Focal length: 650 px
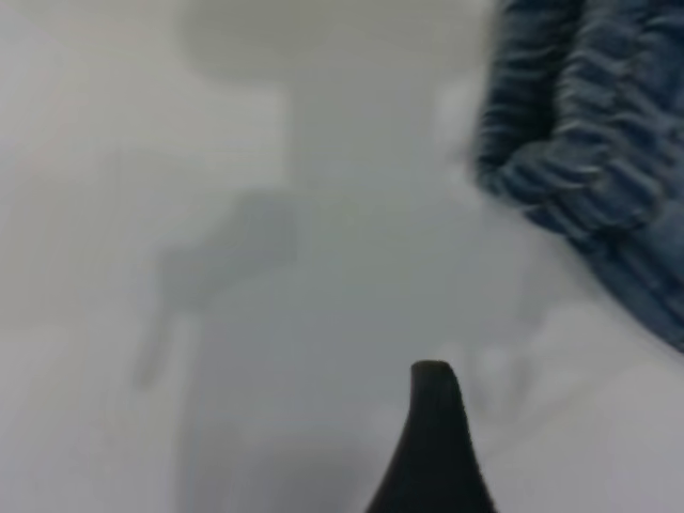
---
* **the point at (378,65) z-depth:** 21 cm
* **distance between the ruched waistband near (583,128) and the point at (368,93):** 7 cm
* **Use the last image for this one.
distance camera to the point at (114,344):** 23 cm
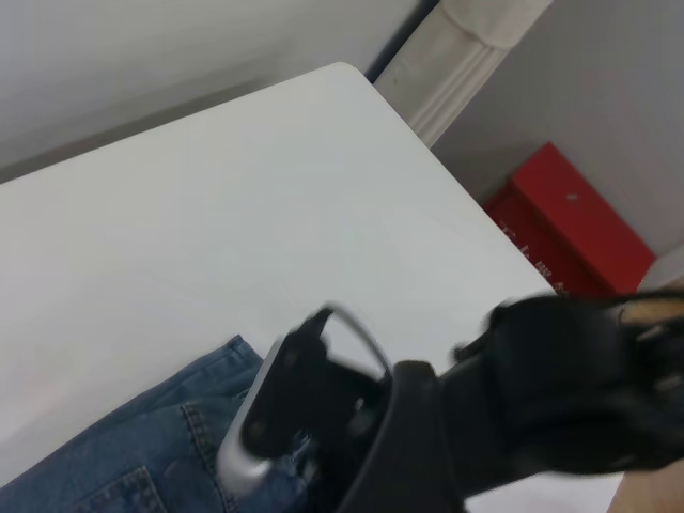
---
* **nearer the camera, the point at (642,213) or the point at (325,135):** the point at (325,135)
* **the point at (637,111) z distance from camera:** 149 cm
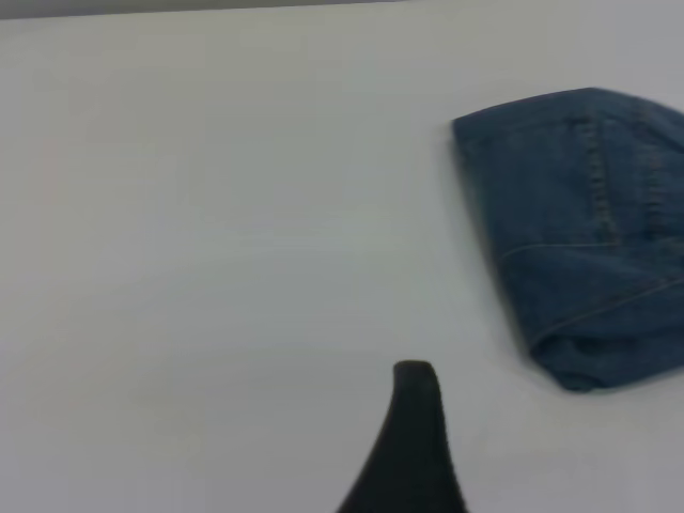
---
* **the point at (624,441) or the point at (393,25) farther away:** the point at (393,25)
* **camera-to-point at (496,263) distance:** 53 cm
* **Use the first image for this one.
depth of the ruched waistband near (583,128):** 19 cm
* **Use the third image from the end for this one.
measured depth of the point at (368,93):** 21 cm
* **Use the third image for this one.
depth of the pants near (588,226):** 53 cm
